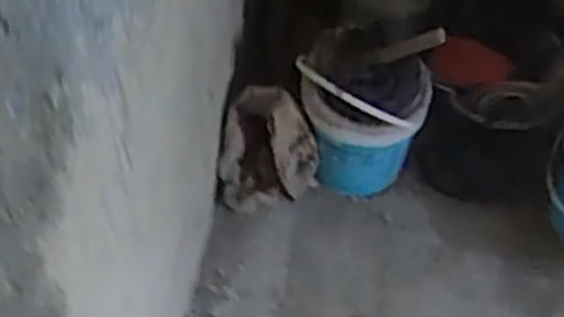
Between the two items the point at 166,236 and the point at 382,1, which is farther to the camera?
the point at 382,1

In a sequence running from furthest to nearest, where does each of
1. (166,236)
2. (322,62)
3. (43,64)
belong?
1. (322,62)
2. (166,236)
3. (43,64)

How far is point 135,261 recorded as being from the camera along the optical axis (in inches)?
55.23

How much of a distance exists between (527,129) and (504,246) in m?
0.257

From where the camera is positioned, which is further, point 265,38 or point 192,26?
point 265,38

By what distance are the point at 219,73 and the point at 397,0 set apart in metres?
0.419

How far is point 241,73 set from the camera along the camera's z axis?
5.721 feet

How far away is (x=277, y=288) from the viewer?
1.701m

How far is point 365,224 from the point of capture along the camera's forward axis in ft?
5.903

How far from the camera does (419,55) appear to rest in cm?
162.9

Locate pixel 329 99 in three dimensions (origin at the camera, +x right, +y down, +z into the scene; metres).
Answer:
(0.094, -0.118, 1.635)

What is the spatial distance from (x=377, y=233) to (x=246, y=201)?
0.297 meters

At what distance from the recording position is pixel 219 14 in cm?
161.3

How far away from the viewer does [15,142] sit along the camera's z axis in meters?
0.741

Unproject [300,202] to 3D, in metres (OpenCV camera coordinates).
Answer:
(0.040, 0.096, 1.800)

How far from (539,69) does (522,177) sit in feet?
0.805

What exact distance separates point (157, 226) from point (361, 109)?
1.592ft

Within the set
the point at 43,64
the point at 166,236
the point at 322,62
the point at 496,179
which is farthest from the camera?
the point at 496,179

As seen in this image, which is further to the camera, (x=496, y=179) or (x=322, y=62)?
(x=496, y=179)

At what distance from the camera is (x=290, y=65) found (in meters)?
1.768

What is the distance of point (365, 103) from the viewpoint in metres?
1.618

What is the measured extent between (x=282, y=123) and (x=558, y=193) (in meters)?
0.587

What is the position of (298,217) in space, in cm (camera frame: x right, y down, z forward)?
(3.7, 12.8, 177.7)
